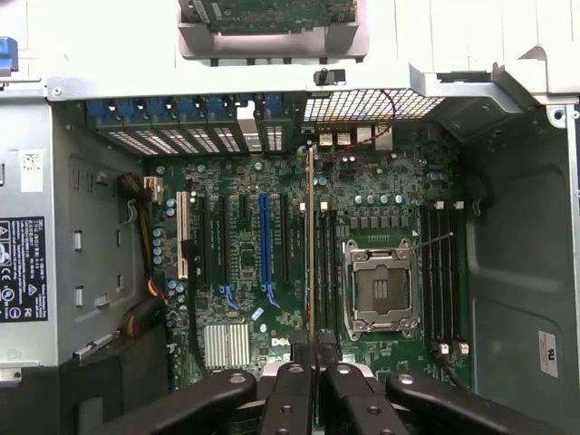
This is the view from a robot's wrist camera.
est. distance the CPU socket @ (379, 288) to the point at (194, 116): 9 inches
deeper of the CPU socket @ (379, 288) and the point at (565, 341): the CPU socket @ (379, 288)
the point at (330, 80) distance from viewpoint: 9 inches
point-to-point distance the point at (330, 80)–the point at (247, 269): 8 inches
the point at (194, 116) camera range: 10 inches
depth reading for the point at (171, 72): 8 inches
